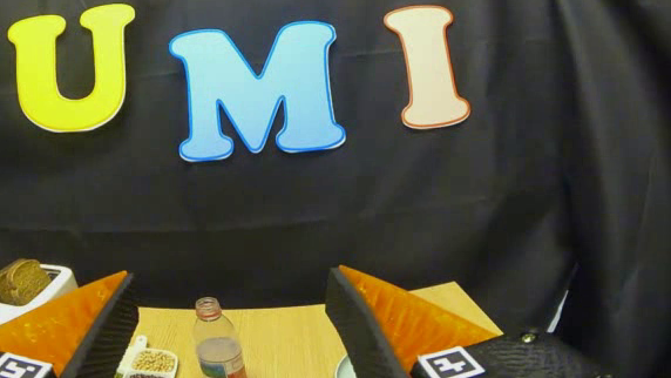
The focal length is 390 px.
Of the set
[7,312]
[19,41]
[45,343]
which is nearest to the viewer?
[45,343]

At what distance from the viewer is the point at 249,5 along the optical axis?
2.342ft

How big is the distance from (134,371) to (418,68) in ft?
2.864

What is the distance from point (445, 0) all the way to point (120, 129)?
0.833 m

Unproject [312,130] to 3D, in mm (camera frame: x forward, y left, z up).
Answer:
(792, 47, 137)

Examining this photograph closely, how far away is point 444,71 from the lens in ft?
2.667

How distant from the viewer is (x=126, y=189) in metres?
0.744

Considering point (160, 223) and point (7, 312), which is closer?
point (7, 312)

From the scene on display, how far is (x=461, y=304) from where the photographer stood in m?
0.713

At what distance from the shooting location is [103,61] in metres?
0.665

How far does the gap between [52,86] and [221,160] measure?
0.441 metres

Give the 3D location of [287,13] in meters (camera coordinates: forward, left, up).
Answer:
(0.733, 0.087, 0.423)

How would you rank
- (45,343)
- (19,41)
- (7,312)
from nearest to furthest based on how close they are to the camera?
(45,343) → (7,312) → (19,41)

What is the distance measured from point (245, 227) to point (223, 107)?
298 mm

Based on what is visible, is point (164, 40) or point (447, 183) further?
point (447, 183)

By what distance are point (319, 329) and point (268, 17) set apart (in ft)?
2.388

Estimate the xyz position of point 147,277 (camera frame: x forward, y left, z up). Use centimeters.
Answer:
(79.9, 42.0, -25.6)

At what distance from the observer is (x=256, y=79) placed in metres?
0.749

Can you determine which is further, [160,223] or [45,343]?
[160,223]

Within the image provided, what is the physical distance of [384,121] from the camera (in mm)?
812

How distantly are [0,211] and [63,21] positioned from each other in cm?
57.3

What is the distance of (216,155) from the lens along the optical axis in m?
0.767

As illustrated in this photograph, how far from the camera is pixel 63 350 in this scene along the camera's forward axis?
0.078m
